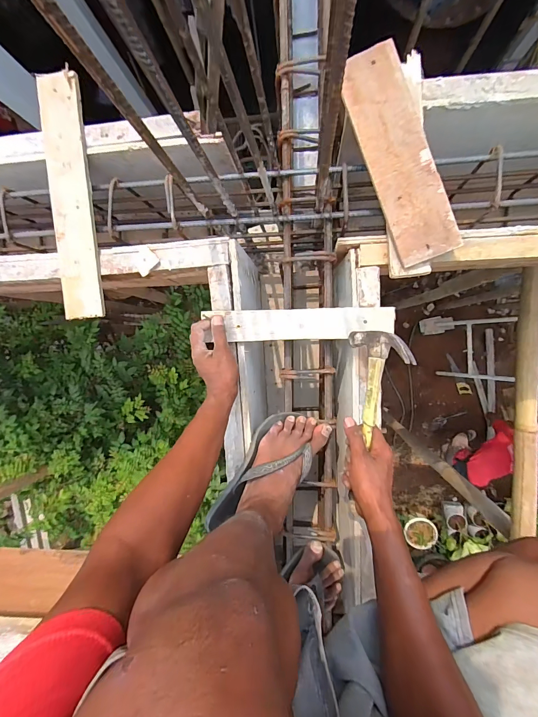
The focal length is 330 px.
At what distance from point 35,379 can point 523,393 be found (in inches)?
95.53

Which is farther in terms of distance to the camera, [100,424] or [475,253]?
[100,424]

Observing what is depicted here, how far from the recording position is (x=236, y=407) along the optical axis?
0.615 meters

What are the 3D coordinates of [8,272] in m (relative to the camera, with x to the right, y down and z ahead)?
(-0.528, -0.173, 0.663)

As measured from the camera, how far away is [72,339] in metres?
2.194

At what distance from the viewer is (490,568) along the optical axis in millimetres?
436

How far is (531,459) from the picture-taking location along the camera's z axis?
1.013 m

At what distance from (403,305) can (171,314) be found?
1.745 m

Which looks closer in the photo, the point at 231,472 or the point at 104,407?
the point at 231,472

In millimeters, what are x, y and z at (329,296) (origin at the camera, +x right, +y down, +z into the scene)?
(116, -120, 629)

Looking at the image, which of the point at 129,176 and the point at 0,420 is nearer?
the point at 129,176

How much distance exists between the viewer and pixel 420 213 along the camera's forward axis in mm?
521

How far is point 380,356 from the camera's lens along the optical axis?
50.1 centimetres

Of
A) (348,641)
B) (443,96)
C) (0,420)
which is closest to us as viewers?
(348,641)

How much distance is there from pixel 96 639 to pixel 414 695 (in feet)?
1.027

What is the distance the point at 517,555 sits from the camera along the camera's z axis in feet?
1.404

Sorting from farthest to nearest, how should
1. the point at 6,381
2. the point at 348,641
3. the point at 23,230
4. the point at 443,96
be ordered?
the point at 6,381, the point at 23,230, the point at 443,96, the point at 348,641

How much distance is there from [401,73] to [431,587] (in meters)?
0.758

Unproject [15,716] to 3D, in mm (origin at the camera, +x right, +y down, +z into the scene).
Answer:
(-139, 196, 179)

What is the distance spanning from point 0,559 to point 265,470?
100.8 cm

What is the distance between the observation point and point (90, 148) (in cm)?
61.2

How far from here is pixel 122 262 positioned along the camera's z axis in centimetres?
62.8

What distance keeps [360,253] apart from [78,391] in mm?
1748
